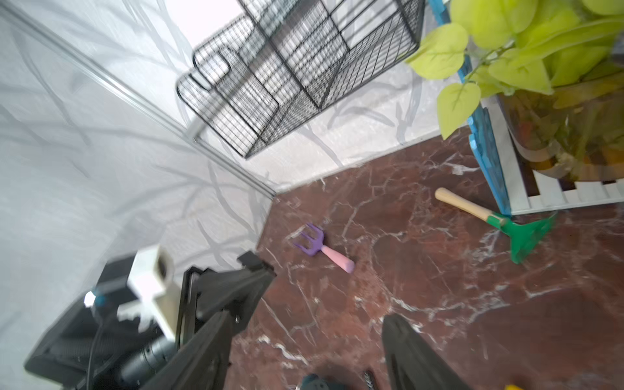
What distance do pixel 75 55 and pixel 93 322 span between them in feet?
2.510

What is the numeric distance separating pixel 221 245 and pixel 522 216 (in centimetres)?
82.0

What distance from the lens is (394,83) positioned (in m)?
0.470

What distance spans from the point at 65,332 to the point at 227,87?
1.676 ft

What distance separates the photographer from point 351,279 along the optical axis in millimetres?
471

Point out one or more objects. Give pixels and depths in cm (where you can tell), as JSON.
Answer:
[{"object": "purple fork", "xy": [314, 245], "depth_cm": 59.2}, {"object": "alarm", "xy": [317, 382]}]

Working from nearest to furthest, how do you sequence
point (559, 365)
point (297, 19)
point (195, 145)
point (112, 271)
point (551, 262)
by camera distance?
point (112, 271) < point (559, 365) < point (551, 262) < point (297, 19) < point (195, 145)

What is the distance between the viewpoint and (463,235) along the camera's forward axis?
1.181 feet

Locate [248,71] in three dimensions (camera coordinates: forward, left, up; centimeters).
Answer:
(49.3, 12.6, 26.1)

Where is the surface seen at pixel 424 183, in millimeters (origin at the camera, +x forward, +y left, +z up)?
(455, -249, 24)

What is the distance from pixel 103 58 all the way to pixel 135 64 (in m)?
0.105

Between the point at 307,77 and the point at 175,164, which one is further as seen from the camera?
the point at 175,164

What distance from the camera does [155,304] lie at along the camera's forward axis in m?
0.192

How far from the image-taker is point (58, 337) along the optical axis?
203mm

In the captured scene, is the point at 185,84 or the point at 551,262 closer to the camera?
the point at 551,262

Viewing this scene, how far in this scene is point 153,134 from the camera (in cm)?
73.3

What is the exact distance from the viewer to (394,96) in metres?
0.490

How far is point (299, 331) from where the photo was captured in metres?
0.505
